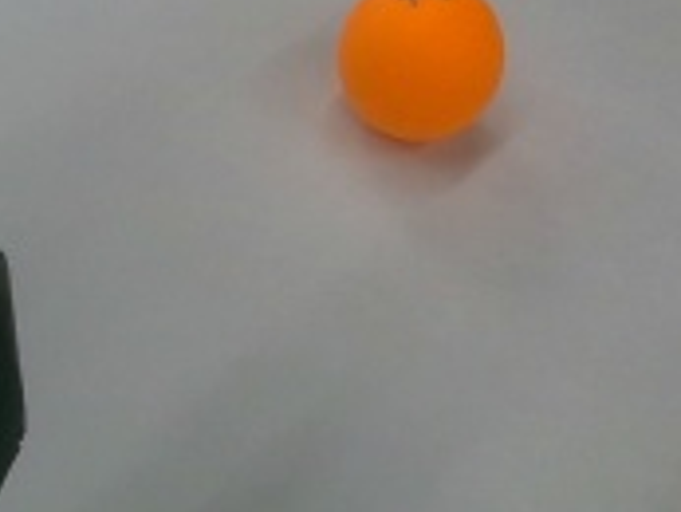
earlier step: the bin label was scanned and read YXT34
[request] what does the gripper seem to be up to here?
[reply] probably reaching for a round object
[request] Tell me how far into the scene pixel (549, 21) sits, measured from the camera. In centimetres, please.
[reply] 25.5 cm.
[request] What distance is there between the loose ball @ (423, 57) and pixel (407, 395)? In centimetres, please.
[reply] 7.5 cm.
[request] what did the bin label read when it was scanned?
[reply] the bin label read YXT34.
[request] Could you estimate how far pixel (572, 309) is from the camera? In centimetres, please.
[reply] 19.8 cm.
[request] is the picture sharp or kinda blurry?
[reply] soft and a bit blurry
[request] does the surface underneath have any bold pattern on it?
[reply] no, it looks plain with just some soft shading.
